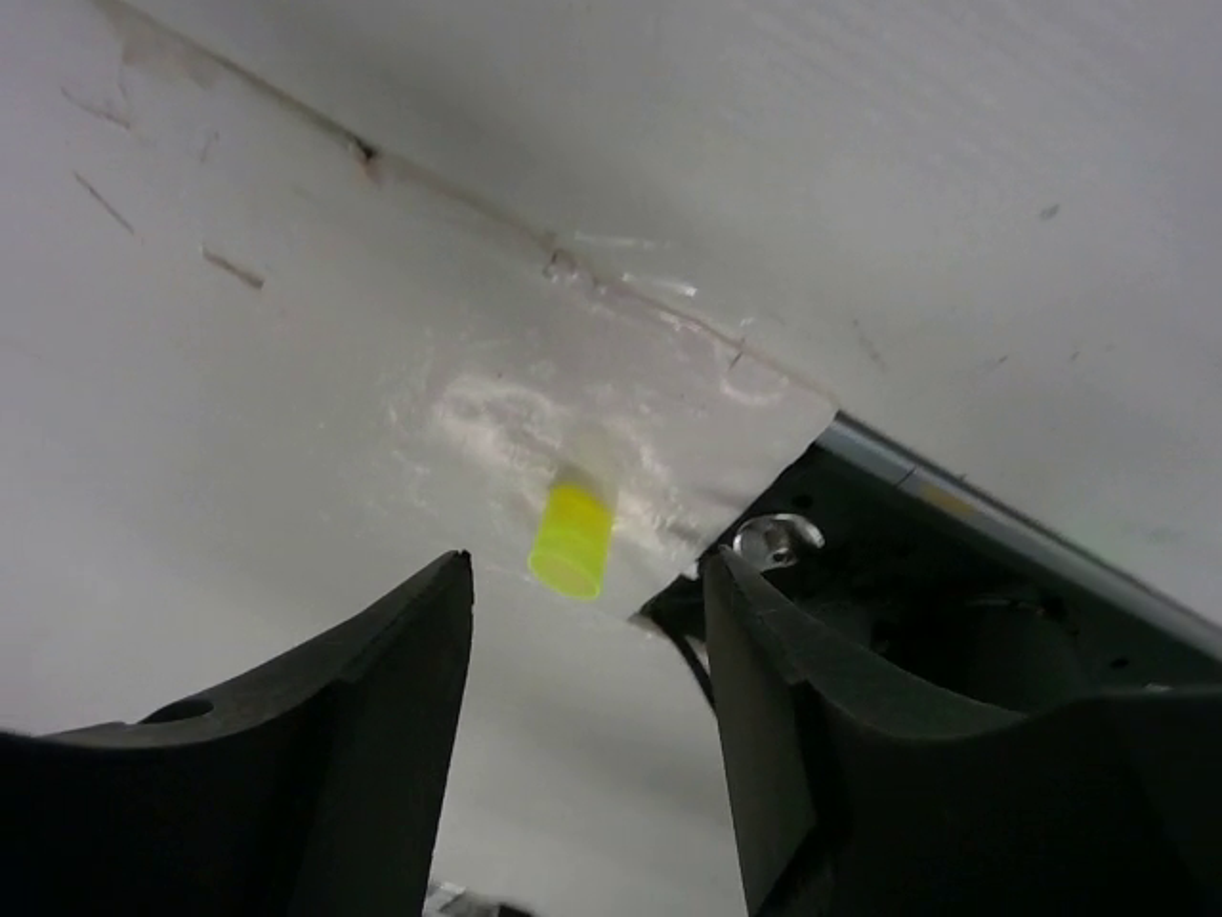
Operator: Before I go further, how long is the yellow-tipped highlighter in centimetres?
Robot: About 3.7 centimetres.
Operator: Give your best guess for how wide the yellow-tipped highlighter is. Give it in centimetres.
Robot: About 2.4 centimetres.
